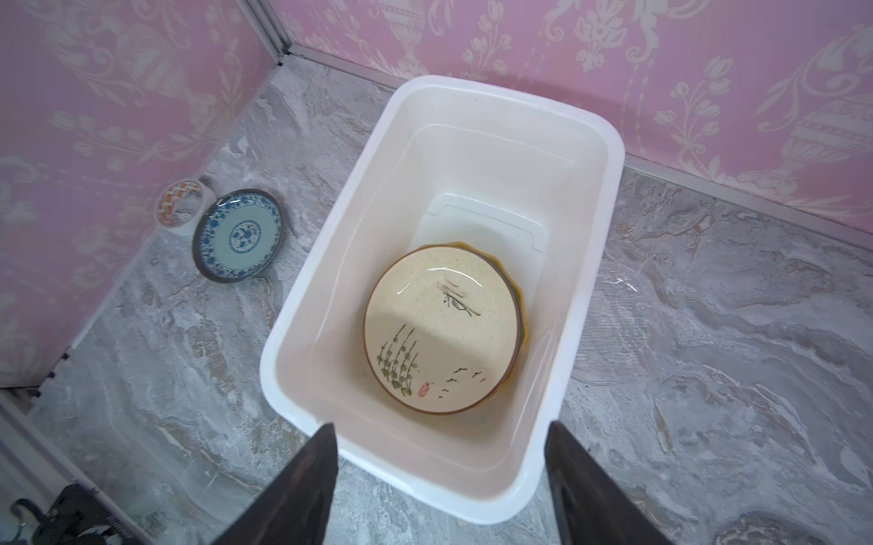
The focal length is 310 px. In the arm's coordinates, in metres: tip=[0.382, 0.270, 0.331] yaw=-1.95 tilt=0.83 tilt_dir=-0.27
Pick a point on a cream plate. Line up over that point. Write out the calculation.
Cream plate: at (439, 325)
Spot straight below the gripper: (462, 402)
Gap right in the picture: about -0.026 m
Gap up in the picture: about 0.080 m
Picture right, in the arm's axes = (cos(yaw), sin(yaw)) = (cos(-1.95), sin(-1.95)) = (-0.370, -0.929)
Picture up, in the arm's axes = (-sin(yaw), cos(yaw)) = (0.929, -0.370)
Move = gap right * picture right + gap up * picture up = -0.026 * (-0.370, -0.929) + 0.080 * (0.929, -0.370) = (0.084, -0.005) m
Goal = tip + move = (0.382, 0.270) + (0.084, -0.005) = (0.466, 0.265) m
Length of the move = sqrt(0.084^2 + (-0.005)^2) = 0.084 m
Lined up already (within 0.02 m)? 0.084 >= 0.02, so no
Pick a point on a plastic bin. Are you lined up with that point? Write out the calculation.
Plastic bin: at (349, 245)
Spot straight below the gripper: (462, 402)
Gap right in the picture: about -0.106 m
Gap up in the picture: about 0.140 m
Picture right, in the arm's axes = (cos(yaw), sin(yaw)) = (cos(-1.95), sin(-1.95)) = (-0.370, -0.929)
Picture up, in the arm's axes = (-sin(yaw), cos(yaw)) = (0.929, -0.370)
Move = gap right * picture right + gap up * picture up = -0.106 * (-0.370, -0.929) + 0.140 * (0.929, -0.370) = (0.169, 0.047) m
Goal = tip + move = (0.382, 0.270) + (0.169, 0.047) = (0.551, 0.317) m
Length of the move = sqrt(0.169^2 + 0.047^2) = 0.175 m
Lined up (within 0.02 m)? 0.175 >= 0.02, so no
